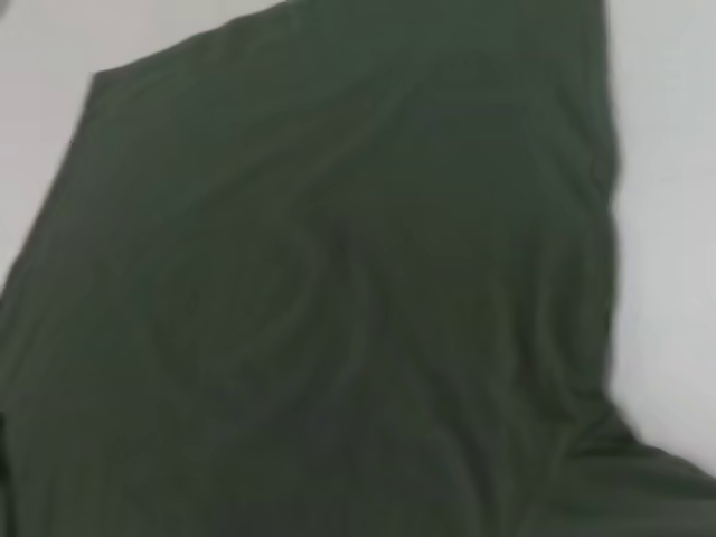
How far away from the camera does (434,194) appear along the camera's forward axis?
0.42 meters

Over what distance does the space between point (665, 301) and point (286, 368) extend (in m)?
0.21

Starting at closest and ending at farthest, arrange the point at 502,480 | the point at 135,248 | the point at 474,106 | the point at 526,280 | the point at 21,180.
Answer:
the point at 502,480 → the point at 526,280 → the point at 474,106 → the point at 135,248 → the point at 21,180

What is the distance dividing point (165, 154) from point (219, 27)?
167 millimetres

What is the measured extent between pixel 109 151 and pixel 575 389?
0.51 meters

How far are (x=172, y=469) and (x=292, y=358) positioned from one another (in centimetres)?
9.4

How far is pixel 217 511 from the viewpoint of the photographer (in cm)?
36.7

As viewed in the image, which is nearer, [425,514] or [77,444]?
[425,514]

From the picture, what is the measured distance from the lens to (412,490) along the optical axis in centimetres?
32.1

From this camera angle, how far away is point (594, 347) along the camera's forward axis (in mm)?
320

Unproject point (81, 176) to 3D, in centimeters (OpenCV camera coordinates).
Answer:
(-26.8, -8.9, 64.7)

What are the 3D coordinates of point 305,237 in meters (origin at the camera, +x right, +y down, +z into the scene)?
(-0.039, -0.022, 0.454)

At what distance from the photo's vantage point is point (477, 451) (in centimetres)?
31.7

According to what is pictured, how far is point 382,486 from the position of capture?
0.33m

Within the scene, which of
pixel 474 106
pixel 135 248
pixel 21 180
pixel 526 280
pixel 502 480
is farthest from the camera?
pixel 21 180

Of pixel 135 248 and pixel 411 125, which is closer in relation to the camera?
pixel 411 125

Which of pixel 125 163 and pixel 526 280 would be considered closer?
pixel 526 280

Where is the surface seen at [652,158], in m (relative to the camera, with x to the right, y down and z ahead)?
(0.153, -0.060, 0.363)

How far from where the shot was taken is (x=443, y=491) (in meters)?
0.31

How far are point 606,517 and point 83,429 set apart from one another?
0.34m

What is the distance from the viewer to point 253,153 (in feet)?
1.76

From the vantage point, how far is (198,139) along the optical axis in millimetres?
586

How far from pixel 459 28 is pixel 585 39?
0.334 ft
